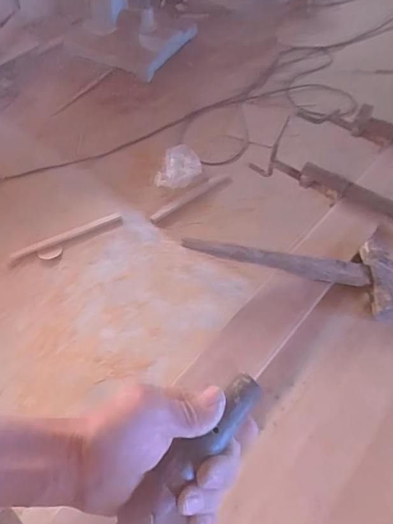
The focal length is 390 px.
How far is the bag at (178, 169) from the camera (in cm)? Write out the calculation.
Edge pixels: (157, 172), (201, 172)
True size ≈ 21.7 cm
Apparent size = 201 - 157 = 44 px
Depth = focal length × true size / apparent size = 390 × 21.7 / 44 = 192.3 cm
